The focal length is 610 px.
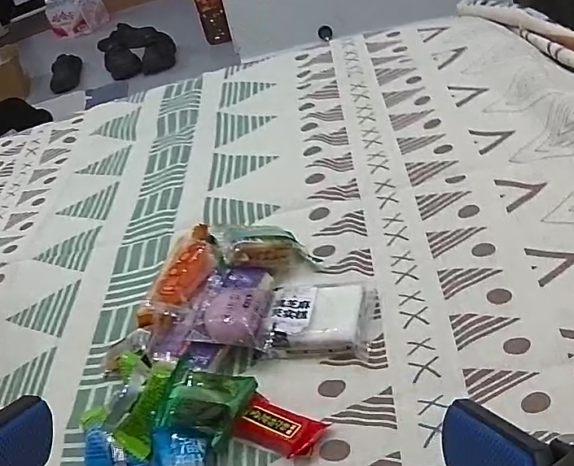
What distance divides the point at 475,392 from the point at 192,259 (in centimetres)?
21.0

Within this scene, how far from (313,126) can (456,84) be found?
0.157 meters

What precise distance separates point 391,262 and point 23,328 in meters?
0.312

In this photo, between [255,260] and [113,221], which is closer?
[255,260]

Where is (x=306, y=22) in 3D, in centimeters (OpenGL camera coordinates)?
(6.1, 60.6, -167.8)

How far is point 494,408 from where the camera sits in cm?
32.5

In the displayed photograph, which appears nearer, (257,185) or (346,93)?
(257,185)

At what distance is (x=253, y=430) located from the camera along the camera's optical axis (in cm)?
34.6

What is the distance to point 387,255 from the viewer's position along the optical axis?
45.5 cm

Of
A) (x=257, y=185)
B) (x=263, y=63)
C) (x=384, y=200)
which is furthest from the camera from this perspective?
(x=263, y=63)

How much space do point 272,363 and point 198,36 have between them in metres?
1.948

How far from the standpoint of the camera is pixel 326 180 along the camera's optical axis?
21.35 inches

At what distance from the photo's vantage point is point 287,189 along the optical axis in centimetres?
54.5

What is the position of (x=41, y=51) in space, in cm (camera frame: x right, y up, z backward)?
(-110.3, 83.6, -252.1)

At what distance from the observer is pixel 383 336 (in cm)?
39.6

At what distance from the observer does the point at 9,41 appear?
2.834m

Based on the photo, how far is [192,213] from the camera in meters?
0.554

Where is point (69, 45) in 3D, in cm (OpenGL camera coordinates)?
(-93.4, 82.5, -244.6)

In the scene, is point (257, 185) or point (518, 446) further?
point (257, 185)

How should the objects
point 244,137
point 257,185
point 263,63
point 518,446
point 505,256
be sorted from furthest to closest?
point 263,63
point 244,137
point 257,185
point 505,256
point 518,446

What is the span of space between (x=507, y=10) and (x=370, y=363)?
1.719 ft

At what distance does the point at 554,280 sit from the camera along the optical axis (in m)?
0.388

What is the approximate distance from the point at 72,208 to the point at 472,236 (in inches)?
16.29
